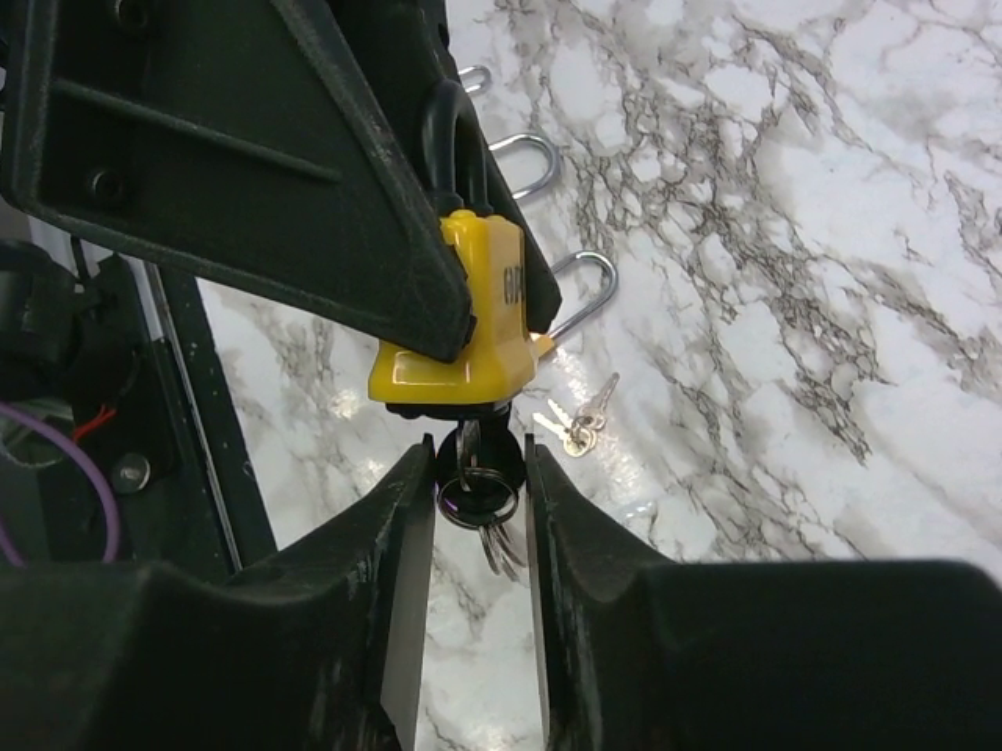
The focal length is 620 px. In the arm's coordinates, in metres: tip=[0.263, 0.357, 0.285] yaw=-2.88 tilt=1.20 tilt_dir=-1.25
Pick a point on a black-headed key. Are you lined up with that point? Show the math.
Black-headed key: at (473, 457)
Where the gripper would land if it went straight down: (480, 460)
Error right in the picture: about 0.001 m
Error up in the picture: about -0.001 m
Picture right, in the arm's axes = (cos(yaw), sin(yaw)) = (cos(-2.88), sin(-2.88)) = (-0.966, -0.259)
Picture up, in the arm's axes = (-sin(yaw), cos(yaw)) = (0.259, -0.966)
Move = error right * picture right + error up * picture up = 0.001 * (-0.966, -0.259) + (-0.001) * (0.259, -0.966) = (-0.001, 0.001) m
New position = tip + move = (0.263, 0.357) + (-0.001, 0.001) = (0.262, 0.358) m
Length of the move = sqrt((-0.001)^2 + 0.001^2) = 0.001 m
Lined up (within 0.02 m)? 0.001 < 0.02, so yes
